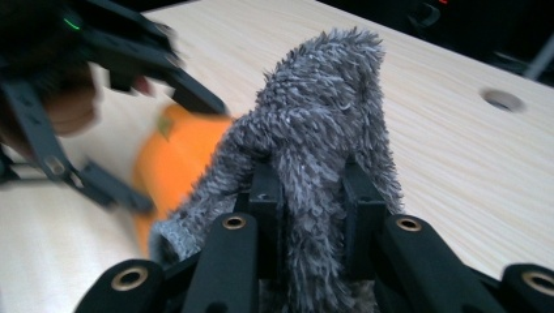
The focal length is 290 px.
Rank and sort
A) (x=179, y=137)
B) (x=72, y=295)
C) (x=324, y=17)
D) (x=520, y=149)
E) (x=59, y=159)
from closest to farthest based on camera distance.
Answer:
1. (x=59, y=159)
2. (x=179, y=137)
3. (x=72, y=295)
4. (x=520, y=149)
5. (x=324, y=17)

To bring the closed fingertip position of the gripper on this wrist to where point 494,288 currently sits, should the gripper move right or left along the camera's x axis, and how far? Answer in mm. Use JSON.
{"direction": "right", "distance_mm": 35}

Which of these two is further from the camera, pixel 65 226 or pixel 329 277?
pixel 65 226

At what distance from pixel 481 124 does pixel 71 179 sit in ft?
1.291

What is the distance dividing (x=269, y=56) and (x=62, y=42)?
0.310 meters

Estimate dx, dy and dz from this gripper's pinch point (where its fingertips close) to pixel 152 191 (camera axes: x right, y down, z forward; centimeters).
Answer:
(-7.5, 1.2, 3.8)

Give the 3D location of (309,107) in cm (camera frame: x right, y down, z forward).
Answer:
(1.0, -1.5, 8.8)

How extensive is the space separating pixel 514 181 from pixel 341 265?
28.2 centimetres

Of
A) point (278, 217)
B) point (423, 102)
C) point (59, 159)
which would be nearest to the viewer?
point (278, 217)

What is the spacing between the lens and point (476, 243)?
22.4 cm

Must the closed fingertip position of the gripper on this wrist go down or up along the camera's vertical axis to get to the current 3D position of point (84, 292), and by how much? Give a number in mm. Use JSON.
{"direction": "down", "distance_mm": 86}

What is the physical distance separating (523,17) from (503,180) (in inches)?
59.19

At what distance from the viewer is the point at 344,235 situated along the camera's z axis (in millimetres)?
81

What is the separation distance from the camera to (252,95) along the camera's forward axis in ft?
1.162

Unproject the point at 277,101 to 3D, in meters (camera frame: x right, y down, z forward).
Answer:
(0.000, -0.018, 0.091)

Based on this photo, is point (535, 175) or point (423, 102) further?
point (423, 102)

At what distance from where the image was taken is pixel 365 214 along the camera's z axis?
0.234 ft

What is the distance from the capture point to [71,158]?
0.272 metres

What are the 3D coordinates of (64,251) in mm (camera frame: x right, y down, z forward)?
(-157, 71, 209)

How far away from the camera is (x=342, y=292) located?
0.255ft

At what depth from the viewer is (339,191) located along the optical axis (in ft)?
0.275

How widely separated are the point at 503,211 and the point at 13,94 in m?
0.351

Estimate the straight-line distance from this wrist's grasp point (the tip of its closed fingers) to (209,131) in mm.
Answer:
77

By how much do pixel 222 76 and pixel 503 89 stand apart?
385 millimetres

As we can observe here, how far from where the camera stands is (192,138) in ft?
0.535

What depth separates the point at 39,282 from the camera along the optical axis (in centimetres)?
19.3

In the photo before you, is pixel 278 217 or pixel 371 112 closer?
pixel 278 217
